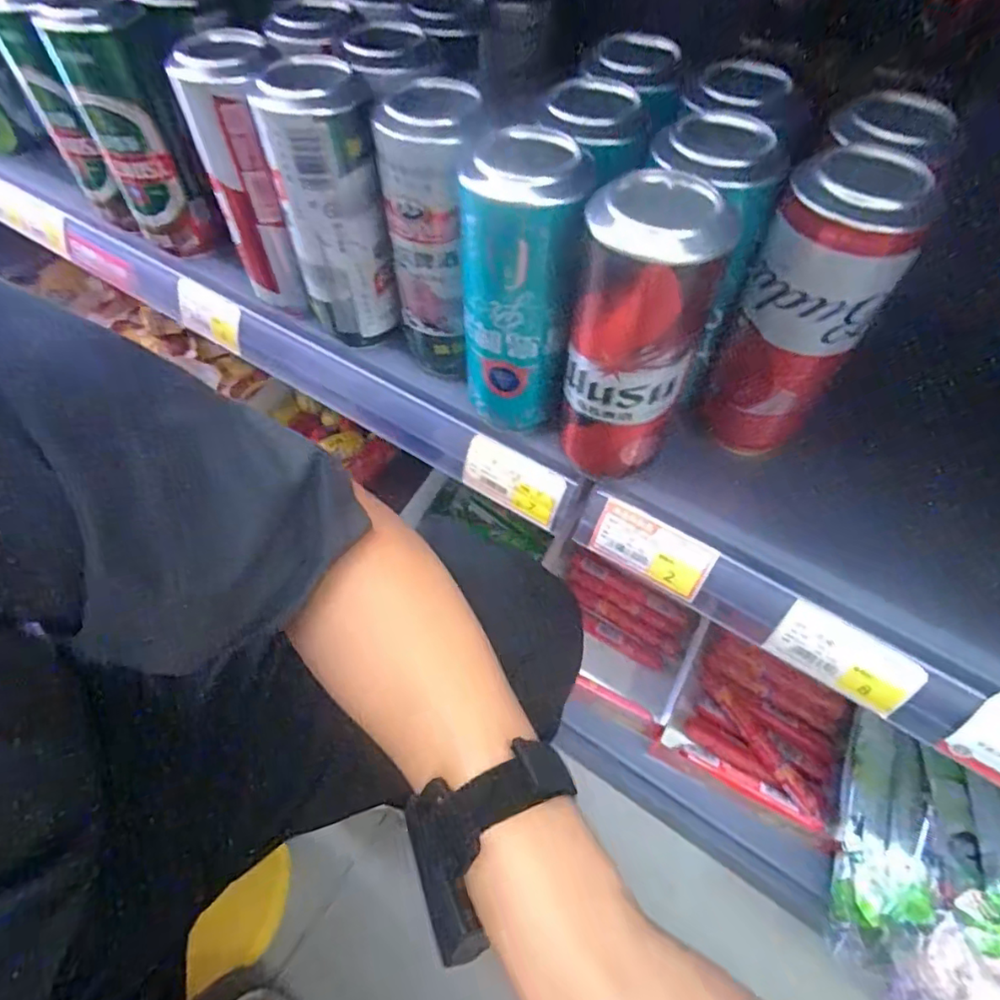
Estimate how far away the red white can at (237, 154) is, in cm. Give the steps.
Edge pixels: (234, 27), (268, 304)
Actual size ≈ 18.2 cm
Size in the image = √((268 - 234)² + (304 - 27)²) = 279 px
Focal length ≈ 580 px
Distance from the camera = focal length × actual size / size in the image = 580 × 18.2 / 279 = 37.8 cm
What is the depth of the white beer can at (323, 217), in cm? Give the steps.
Edge pixels: (294, 54), (383, 338)
Actual size ≈ 18.5 cm
Size in the image = √((383 - 294)² + (338 - 54)²) = 298 px
Distance from the camera = focal length × actual size / size in the image = 580 × 18.5 / 298 = 36.0 cm
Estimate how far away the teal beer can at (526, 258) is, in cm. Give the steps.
Edge pixels: (526, 124), (526, 430)
Actual size ≈ 16.9 cm
Size in the image = 430 - 124 = 306 px
Distance from the camera = focal length × actual size / size in the image = 580 × 16.9 / 306 = 32.0 cm
